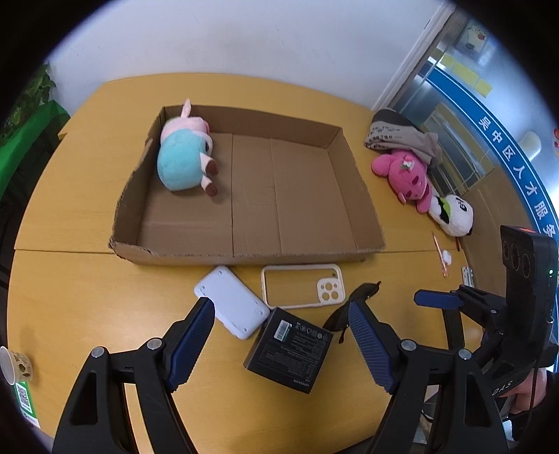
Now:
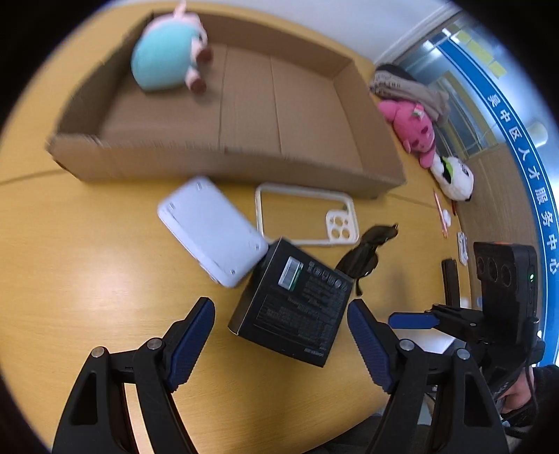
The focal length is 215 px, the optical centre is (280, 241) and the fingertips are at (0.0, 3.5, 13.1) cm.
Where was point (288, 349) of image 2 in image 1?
[281, 380]
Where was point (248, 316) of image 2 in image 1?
[254, 357]
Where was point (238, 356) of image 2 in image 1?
[249, 385]
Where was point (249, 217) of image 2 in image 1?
[256, 291]
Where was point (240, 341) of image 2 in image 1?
[250, 374]
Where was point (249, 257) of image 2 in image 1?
[256, 320]
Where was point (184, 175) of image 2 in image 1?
[208, 265]
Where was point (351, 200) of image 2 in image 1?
[339, 269]
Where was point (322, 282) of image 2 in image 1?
[307, 335]
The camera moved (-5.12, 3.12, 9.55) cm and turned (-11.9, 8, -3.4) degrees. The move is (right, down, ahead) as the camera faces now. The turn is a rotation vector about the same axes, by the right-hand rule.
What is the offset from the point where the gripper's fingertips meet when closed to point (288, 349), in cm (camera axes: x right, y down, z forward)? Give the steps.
In image 1: (281, 380)
Lens distortion: large, but it has little effect on this depth
With the camera's turn undone = (281, 380) rotated by (11.9, -8, 3.4) degrees = (246, 324)
Parallax in x = 246 - 288 = -42 px
Pixels from centre = 246 - 280 = -34 px
Depth = (focal length * move right - pixels from centre * move ahead) / parallax = (215 * (-5.12) - (-34) * 9.55) / (-42) = (-1100.8 - (-324.7)) / (-42) = -776.1 / (-42) = 18.5 cm
Right of the camera ≈ 0.7 cm
Down from the camera ≈ 10.2 cm
Offset = (right, down, depth) - fingertips = (0.7, 10.2, 18.5) - (0.0, 3.5, 13.1) = (0.7, 6.7, 5.4) cm
If I closed now, would that point be between the fingertips? no
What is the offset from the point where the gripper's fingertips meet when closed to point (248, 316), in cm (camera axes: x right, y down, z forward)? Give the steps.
In image 1: (254, 357)
Lens distortion: too large to triangulate
Depth ≈ 17.0 cm
Right of the camera ≈ -2.7 cm
Down from the camera ≈ 6.2 cm
Offset = (right, down, depth) - fingertips = (-2.7, 6.2, 17.0) - (0.0, 3.5, 13.1) = (-2.7, 2.7, 3.9) cm
If I closed now, would that point be between the fingertips? no
